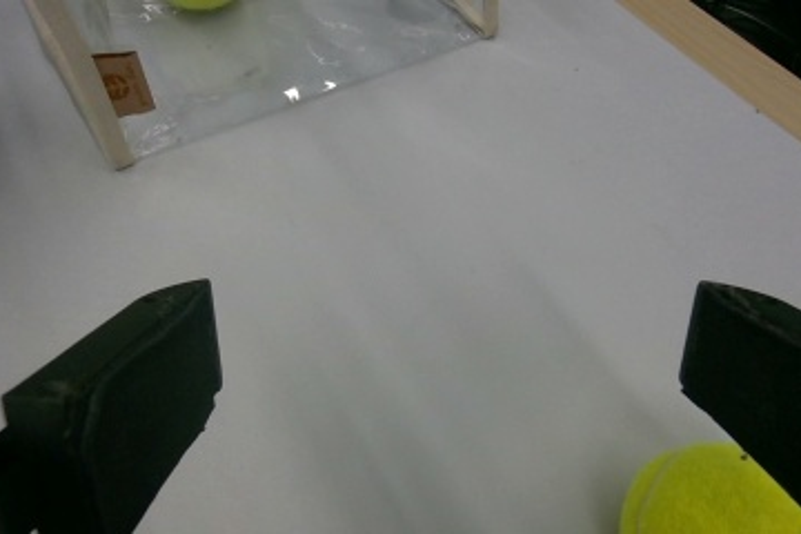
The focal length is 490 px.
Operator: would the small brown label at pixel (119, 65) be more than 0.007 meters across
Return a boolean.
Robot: True
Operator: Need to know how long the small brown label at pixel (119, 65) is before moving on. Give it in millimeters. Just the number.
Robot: 27
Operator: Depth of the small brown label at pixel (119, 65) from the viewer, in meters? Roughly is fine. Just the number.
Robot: 0.21
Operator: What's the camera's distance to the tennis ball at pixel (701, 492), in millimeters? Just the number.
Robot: 141
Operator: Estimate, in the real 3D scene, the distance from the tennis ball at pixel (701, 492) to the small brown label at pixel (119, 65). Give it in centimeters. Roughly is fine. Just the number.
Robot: 27
